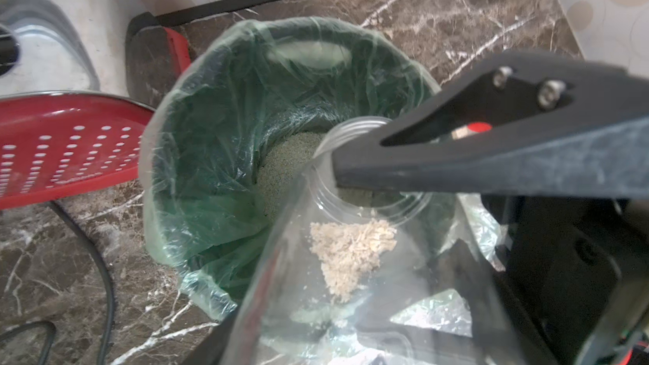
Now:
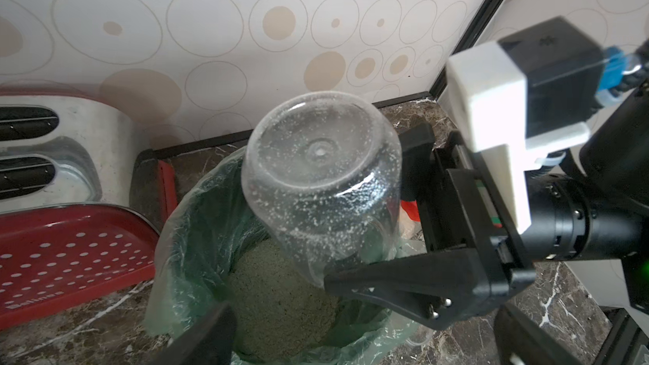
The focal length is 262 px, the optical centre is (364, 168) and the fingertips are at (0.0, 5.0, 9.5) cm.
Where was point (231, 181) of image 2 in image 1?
[228, 77]
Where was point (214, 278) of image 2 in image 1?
[233, 186]
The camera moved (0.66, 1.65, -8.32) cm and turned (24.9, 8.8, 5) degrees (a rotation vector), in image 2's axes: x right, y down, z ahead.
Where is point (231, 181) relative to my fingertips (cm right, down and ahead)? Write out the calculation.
Same point in image 1: (228, 77)
Lens distortion: small
With the camera's turn undone = (228, 77) rotated by (-24.9, -8.8, -5) degrees = (177, 206)
Shift in x = 177 − 231 = -54 px
Pixels from centre = 177 − 364 = -187 px
Depth = (focal length × move right − pixels from centre × move ahead) ÷ shift = (262 × 0.66 − (-187) × (-8.32)) ÷ (-54) = (172.92 − 1555.84) ÷ (-54) = -1382.92 ÷ (-54) = 25.6 cm
Right of the camera = (x − centre x) × depth ÷ focal length = (231 − 364) × 25.6 ÷ 262 = -13.0 cm
Down from the camera = (y − centre y) × depth ÷ focal length = (181 − 168) × 25.6 ÷ 262 = 1.3 cm
From the fingertips = (right, down, depth) − fingertips = (-13.0, 1.3, 25.6) − (0.0, 5.0, 9.5) = (-13.0, -3.7, 16.1) cm
Between the fingers? no
